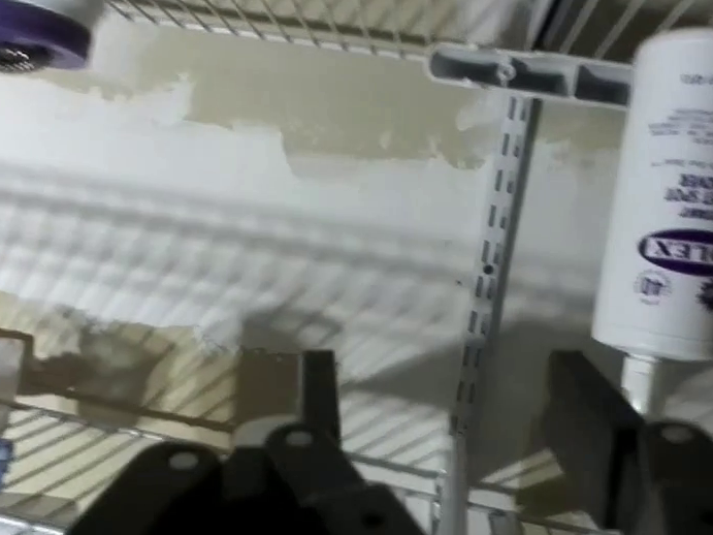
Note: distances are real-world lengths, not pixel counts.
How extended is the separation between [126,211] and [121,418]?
0.682ft

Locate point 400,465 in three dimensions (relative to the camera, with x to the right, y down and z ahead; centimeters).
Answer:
(4.1, 18.8, 71.5)

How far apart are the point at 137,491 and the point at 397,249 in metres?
0.616

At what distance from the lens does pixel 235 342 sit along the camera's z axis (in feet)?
2.396

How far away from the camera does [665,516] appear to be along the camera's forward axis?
98 millimetres

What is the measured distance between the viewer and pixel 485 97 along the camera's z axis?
70.6cm

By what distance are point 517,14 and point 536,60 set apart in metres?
0.114

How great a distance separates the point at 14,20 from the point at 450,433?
497 mm

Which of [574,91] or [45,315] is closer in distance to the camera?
[574,91]

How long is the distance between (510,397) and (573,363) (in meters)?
0.564

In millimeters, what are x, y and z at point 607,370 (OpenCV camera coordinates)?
(222, 92, 686)

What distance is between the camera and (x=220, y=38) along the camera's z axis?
72.9 centimetres

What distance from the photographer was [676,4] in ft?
2.281

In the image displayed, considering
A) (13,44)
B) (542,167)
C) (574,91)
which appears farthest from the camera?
(542,167)

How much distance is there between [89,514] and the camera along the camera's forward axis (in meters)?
0.100

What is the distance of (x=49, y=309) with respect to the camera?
2.450 ft

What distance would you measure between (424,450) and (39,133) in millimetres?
492

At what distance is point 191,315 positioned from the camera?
73.4cm

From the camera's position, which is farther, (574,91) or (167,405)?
(167,405)

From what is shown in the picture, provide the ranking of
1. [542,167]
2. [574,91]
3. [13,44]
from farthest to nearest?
[542,167] → [574,91] → [13,44]

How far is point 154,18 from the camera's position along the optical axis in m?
0.729

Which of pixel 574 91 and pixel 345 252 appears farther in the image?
pixel 345 252

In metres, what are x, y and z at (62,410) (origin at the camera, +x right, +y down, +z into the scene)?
(-0.299, 0.145, 0.745)
